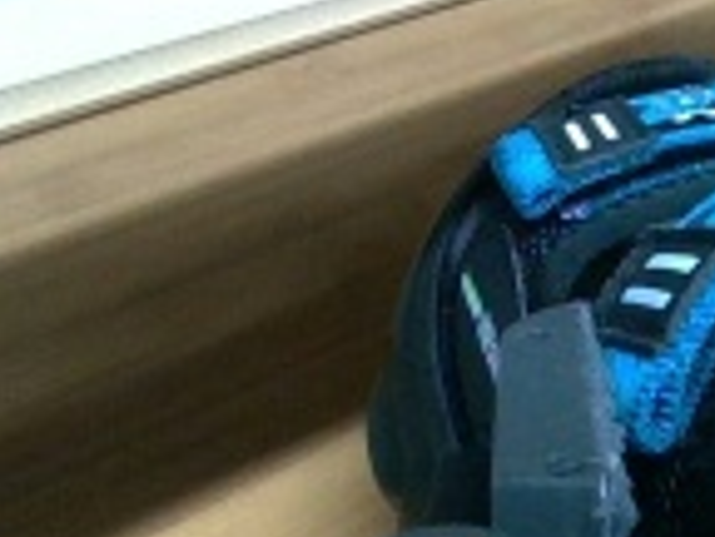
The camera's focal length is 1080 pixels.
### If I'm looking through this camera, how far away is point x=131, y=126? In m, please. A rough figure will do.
Point x=131, y=126 sits about 0.31 m away.

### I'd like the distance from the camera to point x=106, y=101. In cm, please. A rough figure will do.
I'd say 32 cm.

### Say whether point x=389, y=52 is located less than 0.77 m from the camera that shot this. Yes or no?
yes

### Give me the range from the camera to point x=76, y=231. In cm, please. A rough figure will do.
Roughly 28 cm from the viewpoint.

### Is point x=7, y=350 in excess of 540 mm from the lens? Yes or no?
no

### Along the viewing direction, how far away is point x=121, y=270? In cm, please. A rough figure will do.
Looks like 26 cm.

